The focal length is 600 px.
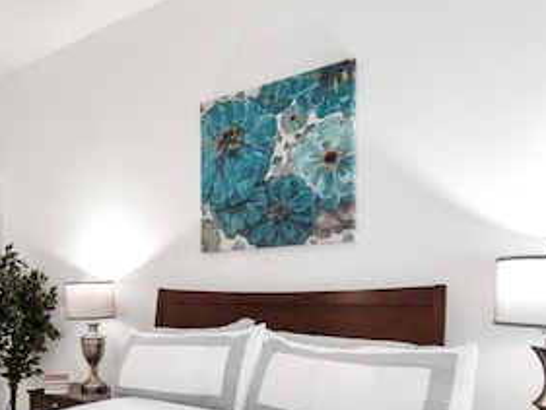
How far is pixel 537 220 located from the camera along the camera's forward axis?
8.65 ft

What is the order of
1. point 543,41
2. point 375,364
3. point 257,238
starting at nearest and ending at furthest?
1. point 375,364
2. point 543,41
3. point 257,238

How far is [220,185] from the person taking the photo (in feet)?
11.2

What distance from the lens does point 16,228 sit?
14.8ft

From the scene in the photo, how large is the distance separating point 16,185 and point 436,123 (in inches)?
125

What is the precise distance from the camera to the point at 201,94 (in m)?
3.57

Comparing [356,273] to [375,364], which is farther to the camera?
[356,273]

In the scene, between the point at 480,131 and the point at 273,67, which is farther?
the point at 273,67

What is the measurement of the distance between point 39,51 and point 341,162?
2.61 meters

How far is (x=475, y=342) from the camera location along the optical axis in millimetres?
2508

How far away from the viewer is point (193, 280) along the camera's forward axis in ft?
11.4

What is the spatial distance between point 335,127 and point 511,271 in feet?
3.77

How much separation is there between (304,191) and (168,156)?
0.97 metres

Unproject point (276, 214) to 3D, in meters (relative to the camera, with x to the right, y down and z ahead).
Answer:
(0.00, 0.06, 3.21)

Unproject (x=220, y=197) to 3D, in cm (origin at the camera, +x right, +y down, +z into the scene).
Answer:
(-31, -4, 341)

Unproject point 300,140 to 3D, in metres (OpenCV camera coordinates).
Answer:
(0.11, -0.31, 3.19)

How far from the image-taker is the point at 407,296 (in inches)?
108

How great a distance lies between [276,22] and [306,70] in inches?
13.5

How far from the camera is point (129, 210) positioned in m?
3.81

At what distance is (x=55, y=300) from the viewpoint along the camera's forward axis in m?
4.12

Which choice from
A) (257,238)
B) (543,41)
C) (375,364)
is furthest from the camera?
(257,238)

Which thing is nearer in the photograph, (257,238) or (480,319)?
(480,319)

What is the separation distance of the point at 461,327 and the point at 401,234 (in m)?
0.48
